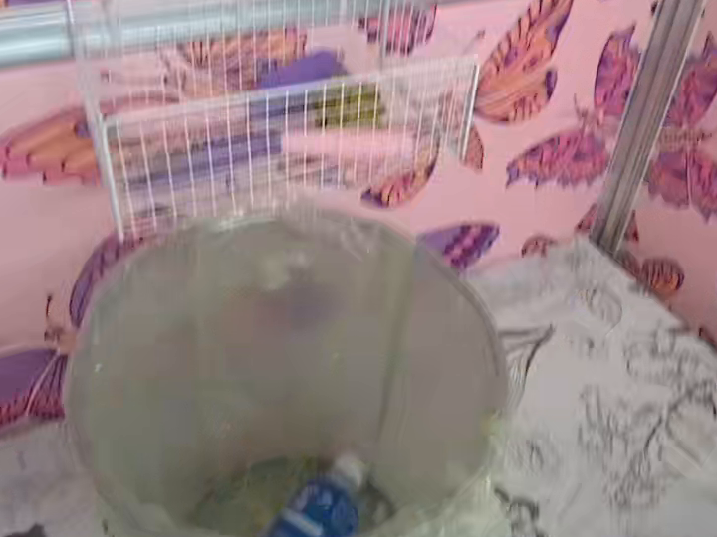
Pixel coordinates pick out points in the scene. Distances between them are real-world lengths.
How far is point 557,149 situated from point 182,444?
571 millimetres

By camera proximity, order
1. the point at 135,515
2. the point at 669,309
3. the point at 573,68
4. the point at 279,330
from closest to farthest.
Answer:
1. the point at 135,515
2. the point at 279,330
3. the point at 573,68
4. the point at 669,309

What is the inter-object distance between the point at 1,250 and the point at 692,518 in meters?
0.693

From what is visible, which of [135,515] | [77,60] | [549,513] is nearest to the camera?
[135,515]

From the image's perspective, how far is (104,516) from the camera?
1.158 ft

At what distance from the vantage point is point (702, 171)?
839mm

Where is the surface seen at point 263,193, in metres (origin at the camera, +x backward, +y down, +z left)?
(-0.472, -0.052, 0.067)

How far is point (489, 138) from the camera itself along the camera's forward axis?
790mm

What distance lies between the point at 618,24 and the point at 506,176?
0.219 m

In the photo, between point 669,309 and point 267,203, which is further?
point 669,309

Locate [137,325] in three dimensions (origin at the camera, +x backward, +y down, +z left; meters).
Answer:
(-0.476, 0.035, 0.152)

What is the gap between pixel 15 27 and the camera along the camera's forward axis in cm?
47.8

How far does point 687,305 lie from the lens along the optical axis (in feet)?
3.027

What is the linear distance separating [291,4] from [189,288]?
236 mm

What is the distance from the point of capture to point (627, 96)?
86.0 cm

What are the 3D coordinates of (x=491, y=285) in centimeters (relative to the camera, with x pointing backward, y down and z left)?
(-90.1, 1.8, -17.8)

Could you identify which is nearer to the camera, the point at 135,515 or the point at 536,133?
the point at 135,515

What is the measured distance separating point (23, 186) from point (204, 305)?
196 mm

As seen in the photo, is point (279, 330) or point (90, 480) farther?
point (279, 330)

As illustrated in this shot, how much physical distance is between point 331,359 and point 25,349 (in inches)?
12.29

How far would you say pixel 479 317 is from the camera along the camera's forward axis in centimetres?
44.6

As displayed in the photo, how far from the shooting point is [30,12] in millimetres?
481

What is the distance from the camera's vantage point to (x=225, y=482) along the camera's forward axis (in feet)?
2.110
